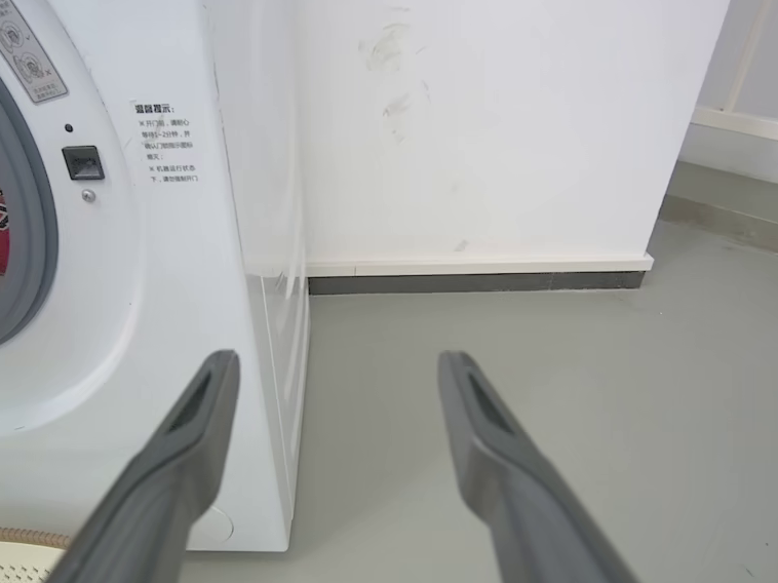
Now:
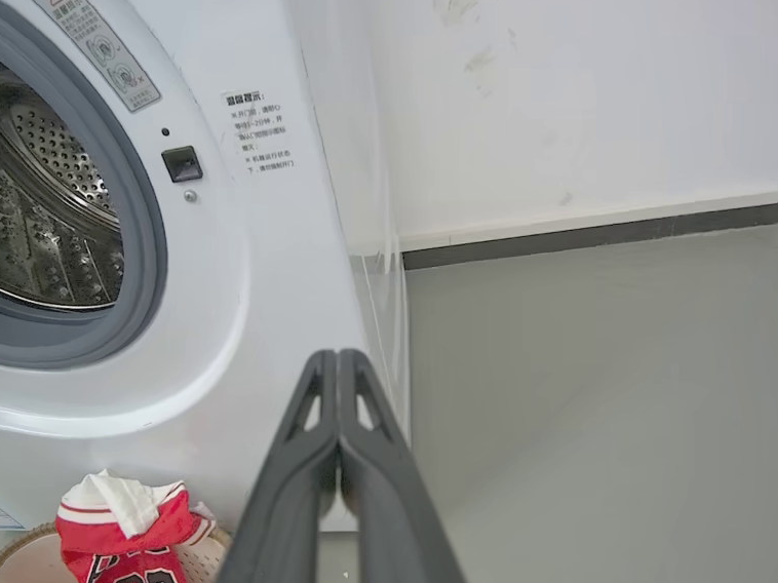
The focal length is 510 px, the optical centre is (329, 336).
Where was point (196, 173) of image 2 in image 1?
[97, 174]
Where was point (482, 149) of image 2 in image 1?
[392, 190]
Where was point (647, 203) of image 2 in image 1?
[531, 258]
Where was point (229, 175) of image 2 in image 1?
[131, 180]
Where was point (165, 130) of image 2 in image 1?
[69, 127]
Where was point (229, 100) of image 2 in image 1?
[138, 107]
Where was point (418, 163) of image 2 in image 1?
[331, 194]
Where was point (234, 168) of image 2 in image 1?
[137, 175]
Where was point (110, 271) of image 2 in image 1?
out of view
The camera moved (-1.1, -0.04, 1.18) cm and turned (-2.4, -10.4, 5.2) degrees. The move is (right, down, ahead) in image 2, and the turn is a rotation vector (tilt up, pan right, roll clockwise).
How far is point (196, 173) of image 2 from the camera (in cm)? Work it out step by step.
Same point in image 1: (97, 174)
Lens distortion: small
Without the rotation = (97, 174) rotated by (2.4, 10.4, -5.2) degrees = (185, 178)
Parallax in x = 185 - 196 = -11 px
Pixels from centre = 185 - 329 = -144 px
Depth = (focal length * move right - pixels from centre * move ahead) / parallax = (510 * (-1.1) - (-144) * 1.18) / (-11) = (-561 - (-169.92)) / (-11) = -391.08 / (-11) = 35.6 cm
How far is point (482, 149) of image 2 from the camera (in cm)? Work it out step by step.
Same point in image 1: (392, 190)
Lens distortion: small
Without the rotation = (392, 190) rotated by (2.4, 10.4, -5.2) degrees = (475, 151)
Parallax in x = 475 - 482 = -7 px, too small to triangulate
Depth ≈ 88.2 cm
